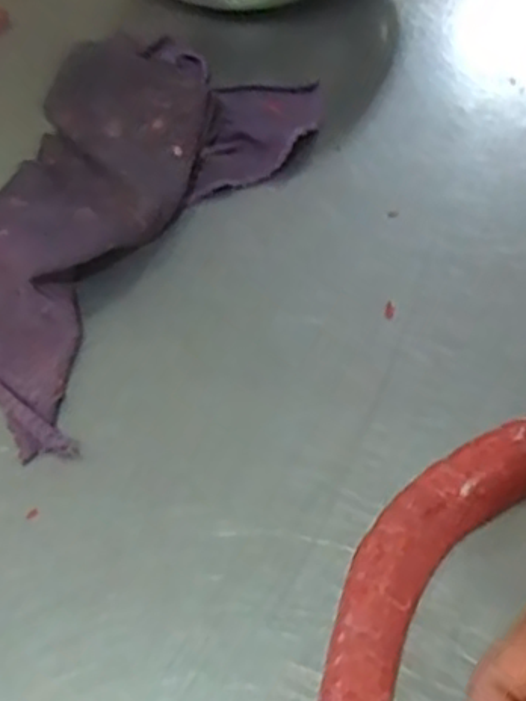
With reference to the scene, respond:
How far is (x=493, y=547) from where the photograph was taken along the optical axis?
0.441 m

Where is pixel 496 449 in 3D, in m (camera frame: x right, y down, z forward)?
(0.119, 0.050, 0.444)

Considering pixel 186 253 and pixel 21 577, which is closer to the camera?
pixel 21 577

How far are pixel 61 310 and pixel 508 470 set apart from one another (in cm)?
26.7

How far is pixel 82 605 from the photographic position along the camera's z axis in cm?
44.4

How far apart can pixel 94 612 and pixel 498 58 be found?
457 mm

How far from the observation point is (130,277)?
539 millimetres

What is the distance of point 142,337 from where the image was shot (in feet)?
1.676

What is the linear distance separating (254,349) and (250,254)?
0.070m

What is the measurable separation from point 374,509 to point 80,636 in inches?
6.11

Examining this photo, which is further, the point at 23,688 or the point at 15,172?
the point at 15,172

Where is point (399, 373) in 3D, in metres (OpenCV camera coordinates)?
(0.077, 0.013, 0.491)

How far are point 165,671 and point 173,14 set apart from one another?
47.1 cm

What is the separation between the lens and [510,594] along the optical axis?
42.8cm

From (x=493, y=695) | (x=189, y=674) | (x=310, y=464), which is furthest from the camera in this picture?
(x=310, y=464)

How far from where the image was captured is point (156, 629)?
1.427 ft

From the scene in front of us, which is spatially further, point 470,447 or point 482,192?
point 482,192

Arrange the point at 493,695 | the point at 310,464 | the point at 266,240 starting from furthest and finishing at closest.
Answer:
the point at 266,240 > the point at 310,464 > the point at 493,695

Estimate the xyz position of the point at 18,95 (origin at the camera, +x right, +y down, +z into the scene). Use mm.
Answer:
(-179, -187, 639)

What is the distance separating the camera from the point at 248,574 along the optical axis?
0.443 meters

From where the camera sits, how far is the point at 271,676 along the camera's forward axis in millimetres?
420

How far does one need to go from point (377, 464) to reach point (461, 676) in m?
0.109

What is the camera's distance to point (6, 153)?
0.611 m
